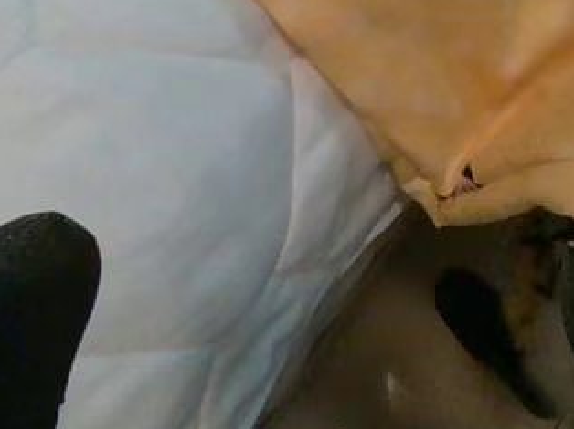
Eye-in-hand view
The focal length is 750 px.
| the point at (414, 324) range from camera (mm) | 854 |
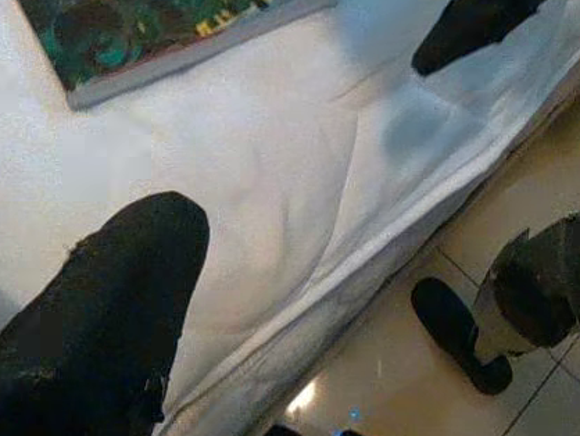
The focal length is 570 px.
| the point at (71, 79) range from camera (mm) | 266 |
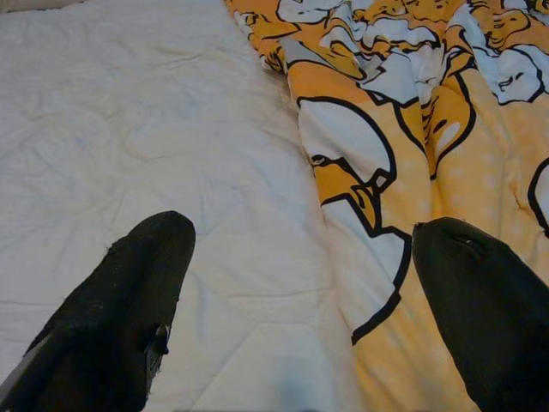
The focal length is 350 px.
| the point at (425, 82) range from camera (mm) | 444 |
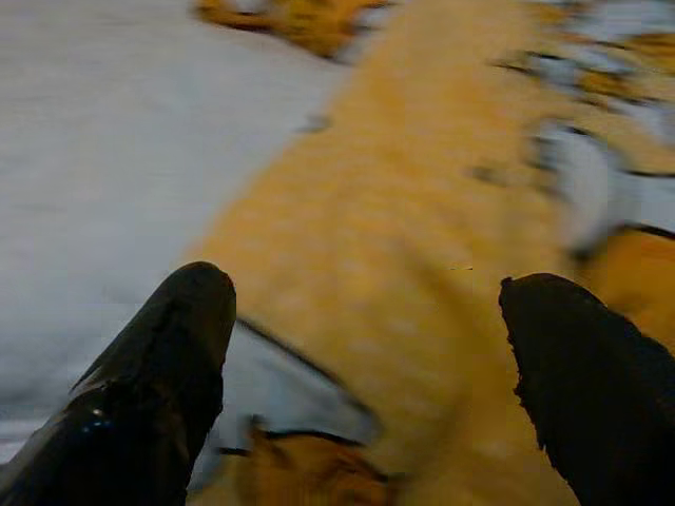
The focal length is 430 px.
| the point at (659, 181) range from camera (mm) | 305 |
